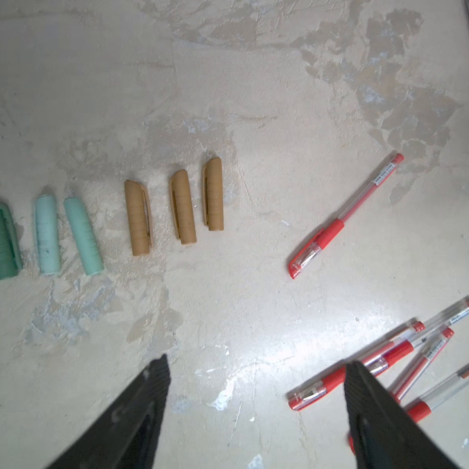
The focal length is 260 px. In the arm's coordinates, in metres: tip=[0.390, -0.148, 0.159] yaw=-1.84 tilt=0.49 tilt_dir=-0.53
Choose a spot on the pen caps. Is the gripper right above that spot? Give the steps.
Pen caps: at (83, 237)
Where the gripper would land: (231, 288)
Gap right in the image ≈ -0.114 m
Gap up in the image ≈ 0.046 m
Image right, in the arm's axes = (cos(yaw), sin(yaw)) = (cos(-1.84), sin(-1.84)) = (-0.266, -0.964)
Image up, in the arm's axes = (-sin(yaw), cos(yaw)) = (0.964, -0.266)
Move = gap right · image right + gap up · image up = -0.114 · (-0.266, -0.964) + 0.046 · (0.964, -0.266) = (0.075, 0.098) m
New position = tip + move = (0.390, -0.148) + (0.075, 0.098) = (0.465, -0.050) m
Length of the move = √(0.075² + 0.098²) = 0.123 m
Lined up (within 0.02 m)? 0.123 ≥ 0.02, so no
